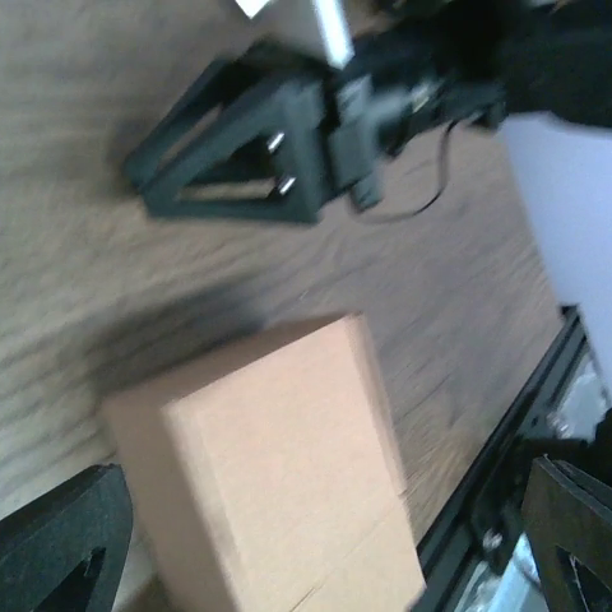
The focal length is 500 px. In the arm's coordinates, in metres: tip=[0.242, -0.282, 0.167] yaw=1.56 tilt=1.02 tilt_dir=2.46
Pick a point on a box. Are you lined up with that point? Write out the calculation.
Box: pixel (282, 472)
Where the gripper would land if it went straight down: (54, 477)
Offset right in the picture ≈ 0.068 m
Offset up in the picture ≈ 0.002 m
Picture right, in the arm's axes = (cos(yaw), sin(yaw)) = (cos(1.56), sin(1.56)) = (0.011, 1.000)
Picture up, in the arm's axes = (-sin(yaw), cos(yaw)) = (-1.000, 0.011)
Move = offset right * picture right + offset up * picture up = 0.068 * (0.011, 1.000) + 0.002 * (-1.000, 0.011) = (-0.001, 0.068) m
Target = tip + move = (0.242, -0.282) + (-0.001, 0.068) = (0.241, -0.214) m
Distance to move = sqrt((-0.001)^2 + 0.068^2) = 0.068 m
Lined up (within 0.02 m)? 0.068 >= 0.02, so no
